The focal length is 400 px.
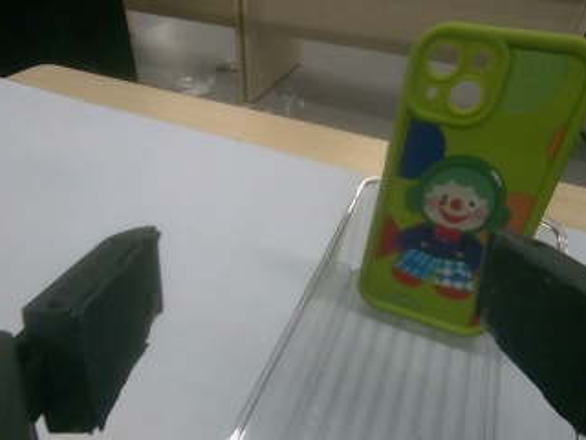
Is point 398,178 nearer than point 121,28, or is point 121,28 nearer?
point 398,178

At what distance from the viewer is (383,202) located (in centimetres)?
21.0

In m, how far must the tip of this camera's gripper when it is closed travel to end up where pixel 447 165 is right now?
0.110

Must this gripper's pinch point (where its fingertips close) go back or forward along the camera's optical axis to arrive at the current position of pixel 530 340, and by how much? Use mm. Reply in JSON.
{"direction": "back", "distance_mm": 30}

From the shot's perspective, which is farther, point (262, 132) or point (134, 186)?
point (262, 132)

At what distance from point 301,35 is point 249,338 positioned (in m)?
1.588

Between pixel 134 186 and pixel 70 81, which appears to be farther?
pixel 70 81

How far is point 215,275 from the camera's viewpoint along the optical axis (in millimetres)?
262

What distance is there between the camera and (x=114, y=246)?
0.269 ft

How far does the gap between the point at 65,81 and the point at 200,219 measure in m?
0.371

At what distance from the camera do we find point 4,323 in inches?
9.05

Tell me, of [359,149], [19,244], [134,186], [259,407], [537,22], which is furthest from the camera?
[537,22]

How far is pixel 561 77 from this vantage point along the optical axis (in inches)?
6.46

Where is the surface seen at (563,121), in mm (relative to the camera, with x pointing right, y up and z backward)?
(113, 41, -169)

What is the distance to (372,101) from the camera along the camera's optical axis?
6.183 feet

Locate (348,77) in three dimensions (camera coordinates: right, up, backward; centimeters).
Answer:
(28.9, 74.0, -208.0)

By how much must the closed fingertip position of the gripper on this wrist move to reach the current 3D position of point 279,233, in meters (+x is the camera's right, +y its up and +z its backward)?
(-0.016, -0.003, -0.180)

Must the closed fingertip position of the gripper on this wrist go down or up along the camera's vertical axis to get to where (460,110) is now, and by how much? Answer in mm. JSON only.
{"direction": "up", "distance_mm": 55}

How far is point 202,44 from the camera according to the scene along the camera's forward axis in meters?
2.381

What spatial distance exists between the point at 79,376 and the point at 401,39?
160.2 centimetres

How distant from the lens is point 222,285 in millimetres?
256

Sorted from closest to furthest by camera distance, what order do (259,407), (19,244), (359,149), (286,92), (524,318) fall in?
(524,318)
(259,407)
(19,244)
(359,149)
(286,92)

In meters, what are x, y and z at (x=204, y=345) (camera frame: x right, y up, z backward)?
(-0.050, -0.071, -0.224)

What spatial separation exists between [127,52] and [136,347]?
149.7cm

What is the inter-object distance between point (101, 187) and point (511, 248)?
1.051 ft

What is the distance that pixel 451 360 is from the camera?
21.7 centimetres

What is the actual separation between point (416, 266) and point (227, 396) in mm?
121
